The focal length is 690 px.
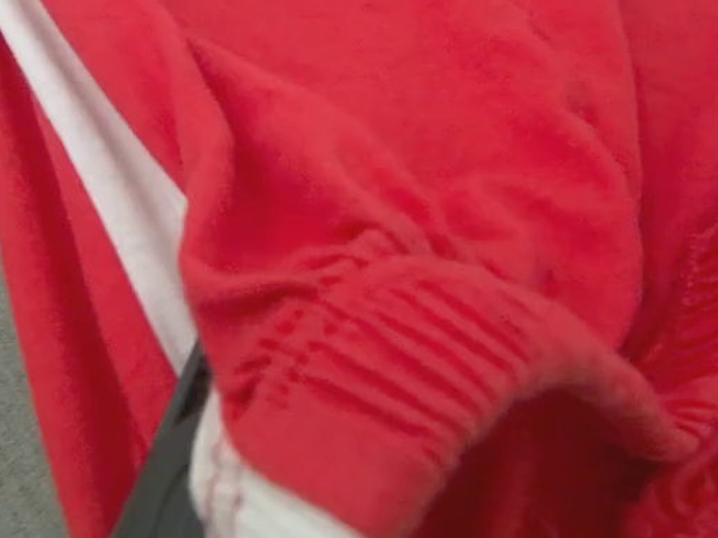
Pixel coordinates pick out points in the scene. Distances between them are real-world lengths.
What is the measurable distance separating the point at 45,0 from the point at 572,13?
0.14 meters

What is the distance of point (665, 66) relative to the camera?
0.621 ft

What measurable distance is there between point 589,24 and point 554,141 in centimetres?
4.1

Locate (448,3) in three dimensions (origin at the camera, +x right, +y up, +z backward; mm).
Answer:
(25, 74, -194)

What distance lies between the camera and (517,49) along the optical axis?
0.602 ft

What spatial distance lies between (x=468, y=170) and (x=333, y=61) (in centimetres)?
4.9

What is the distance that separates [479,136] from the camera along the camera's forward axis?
0.573 feet

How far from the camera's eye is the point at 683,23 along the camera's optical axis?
195mm

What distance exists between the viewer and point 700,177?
172mm

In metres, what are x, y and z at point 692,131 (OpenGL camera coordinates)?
(0.081, 0.034, -0.180)

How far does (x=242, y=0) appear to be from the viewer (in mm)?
197

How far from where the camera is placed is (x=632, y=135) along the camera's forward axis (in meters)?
0.17

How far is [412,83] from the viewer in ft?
0.60

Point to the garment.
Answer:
(419, 72)

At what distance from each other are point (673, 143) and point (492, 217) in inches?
2.20
